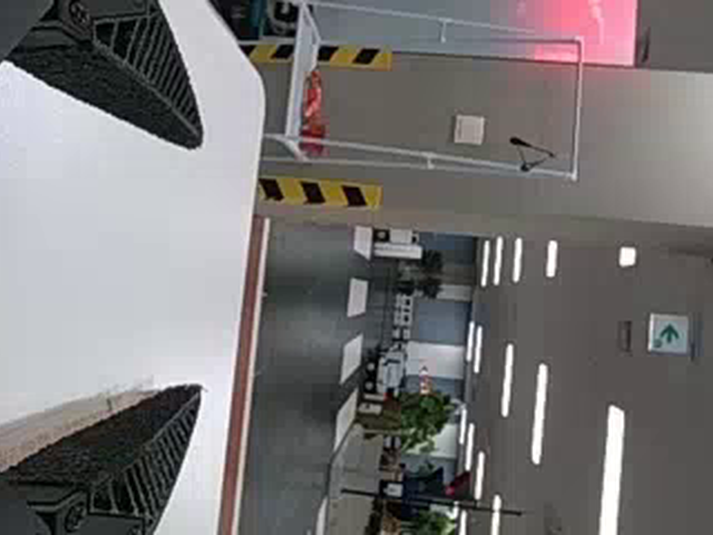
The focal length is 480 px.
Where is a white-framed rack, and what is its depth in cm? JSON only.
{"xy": [288, 139], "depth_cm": 177.2}
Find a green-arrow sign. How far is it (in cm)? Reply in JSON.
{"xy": [669, 333], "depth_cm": 288.9}
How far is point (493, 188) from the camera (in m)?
2.090
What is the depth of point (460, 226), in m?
2.511
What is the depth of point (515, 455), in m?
7.516
